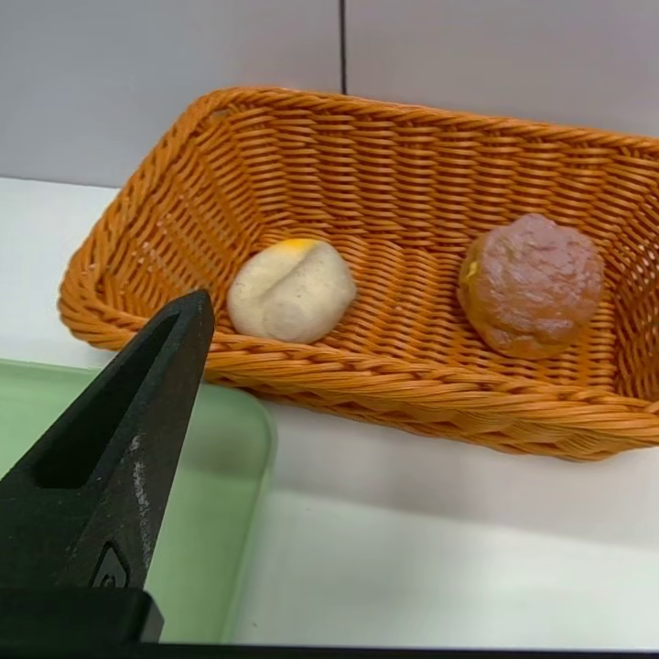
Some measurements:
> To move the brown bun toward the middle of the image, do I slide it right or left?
left
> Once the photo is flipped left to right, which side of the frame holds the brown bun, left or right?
left
